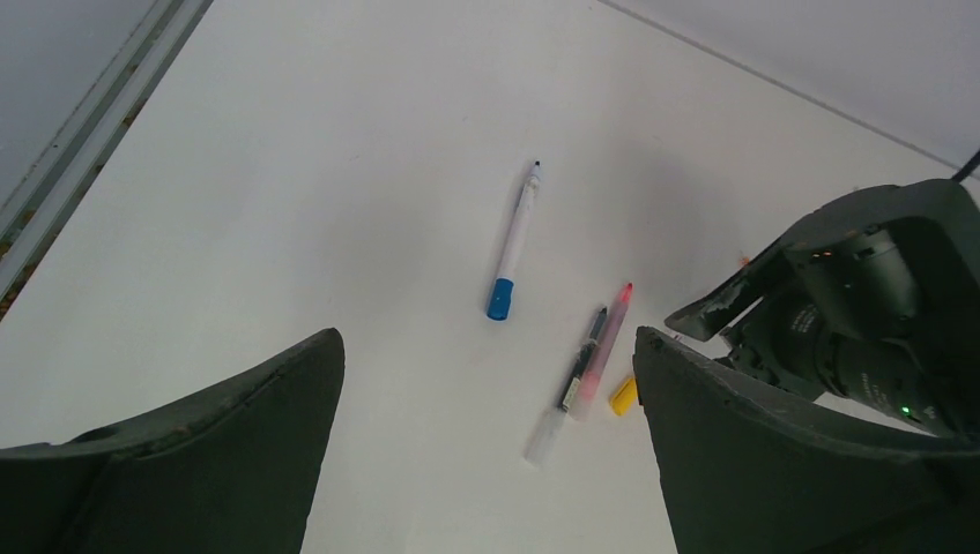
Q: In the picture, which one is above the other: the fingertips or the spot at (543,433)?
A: the fingertips
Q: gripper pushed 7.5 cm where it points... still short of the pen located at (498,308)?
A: yes
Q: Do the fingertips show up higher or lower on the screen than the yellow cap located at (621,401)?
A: higher
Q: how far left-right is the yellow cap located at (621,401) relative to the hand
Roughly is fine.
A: right 11 cm
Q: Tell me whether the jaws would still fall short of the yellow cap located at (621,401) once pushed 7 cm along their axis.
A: yes
